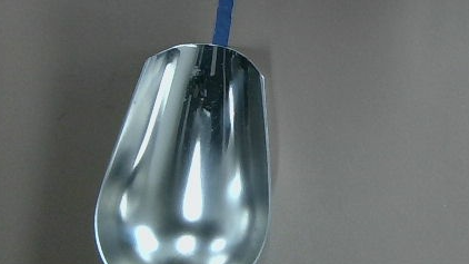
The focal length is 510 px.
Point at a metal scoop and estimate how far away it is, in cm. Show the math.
Pixel: (182, 206)
Edge pixels: (102, 184), (269, 190)
Span in the image = sqrt((269 - 102)**2 + (190 - 184)**2) = 167 px
True span ~ 9.6 cm
Depth = focal length * true span / span in the image = 510 * 9.6 / 167 = 29.3 cm
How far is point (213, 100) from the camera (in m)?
0.308
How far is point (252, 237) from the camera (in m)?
0.305
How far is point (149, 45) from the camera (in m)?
0.323
